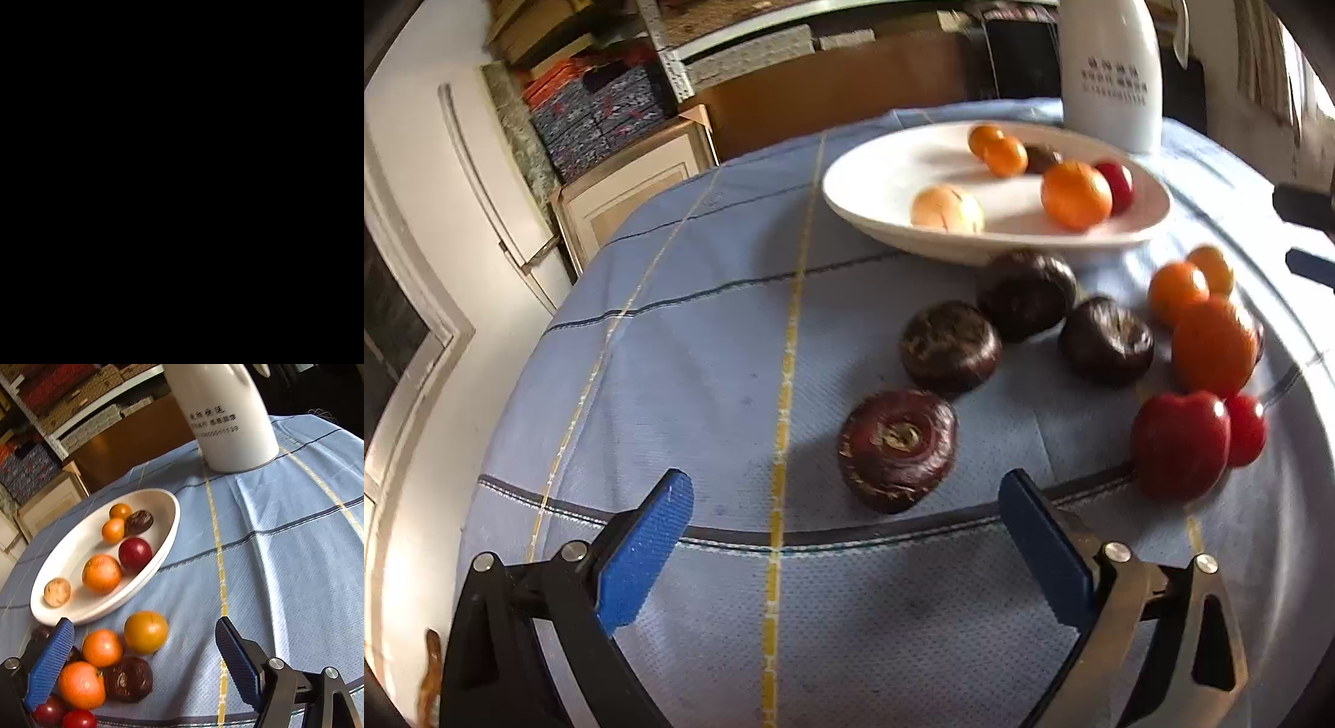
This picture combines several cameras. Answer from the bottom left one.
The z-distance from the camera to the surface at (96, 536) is 36.5 cm.
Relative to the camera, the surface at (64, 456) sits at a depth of 107.4 cm.
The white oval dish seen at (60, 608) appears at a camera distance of 24.8 cm.
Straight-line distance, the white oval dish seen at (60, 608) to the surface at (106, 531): 12.8 cm.
